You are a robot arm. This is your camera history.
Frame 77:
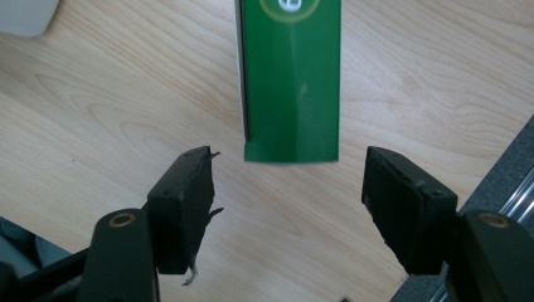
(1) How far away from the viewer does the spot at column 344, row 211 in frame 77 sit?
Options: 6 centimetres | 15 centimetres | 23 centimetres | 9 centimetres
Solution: 23 centimetres
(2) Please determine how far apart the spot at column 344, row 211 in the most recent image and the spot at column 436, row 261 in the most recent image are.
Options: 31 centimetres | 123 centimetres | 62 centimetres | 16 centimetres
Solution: 16 centimetres
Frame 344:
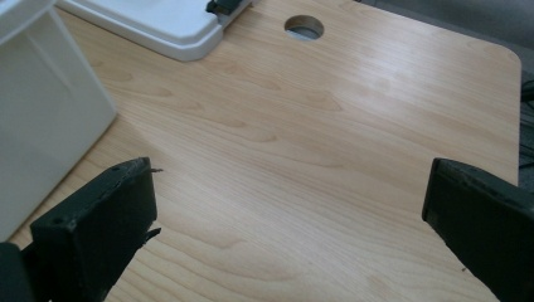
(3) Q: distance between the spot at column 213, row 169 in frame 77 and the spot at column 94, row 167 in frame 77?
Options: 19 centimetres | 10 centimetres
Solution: 10 centimetres
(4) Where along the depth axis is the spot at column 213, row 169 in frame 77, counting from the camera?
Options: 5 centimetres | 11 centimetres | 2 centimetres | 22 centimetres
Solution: 22 centimetres
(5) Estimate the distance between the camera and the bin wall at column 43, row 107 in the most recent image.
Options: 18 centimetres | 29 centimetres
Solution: 18 centimetres
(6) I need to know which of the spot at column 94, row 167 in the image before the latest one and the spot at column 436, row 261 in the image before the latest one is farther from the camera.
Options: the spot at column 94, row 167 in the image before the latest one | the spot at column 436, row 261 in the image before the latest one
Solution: the spot at column 94, row 167 in the image before the latest one
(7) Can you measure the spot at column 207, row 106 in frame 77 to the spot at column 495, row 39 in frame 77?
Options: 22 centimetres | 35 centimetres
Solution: 22 centimetres
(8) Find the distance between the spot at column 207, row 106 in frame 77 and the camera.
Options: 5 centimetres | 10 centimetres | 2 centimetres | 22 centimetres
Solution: 22 centimetres
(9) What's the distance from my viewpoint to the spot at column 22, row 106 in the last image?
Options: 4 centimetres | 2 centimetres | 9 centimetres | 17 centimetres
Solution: 17 centimetres
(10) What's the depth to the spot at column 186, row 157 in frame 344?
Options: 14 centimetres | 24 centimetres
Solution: 24 centimetres
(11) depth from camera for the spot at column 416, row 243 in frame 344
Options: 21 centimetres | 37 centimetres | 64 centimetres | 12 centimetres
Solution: 21 centimetres
